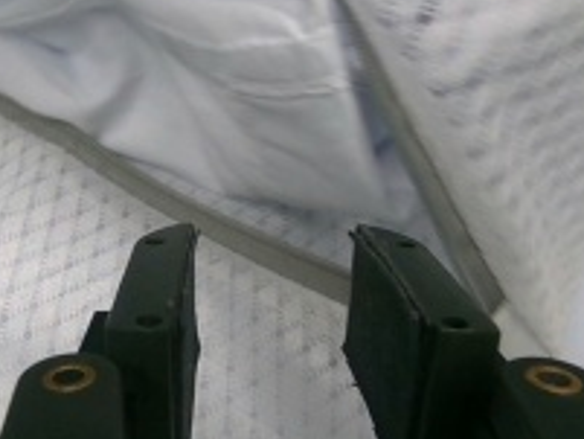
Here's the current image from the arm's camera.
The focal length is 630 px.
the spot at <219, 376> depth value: 0.130 m
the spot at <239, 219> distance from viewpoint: 0.138 m
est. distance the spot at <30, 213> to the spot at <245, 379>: 0.061 m
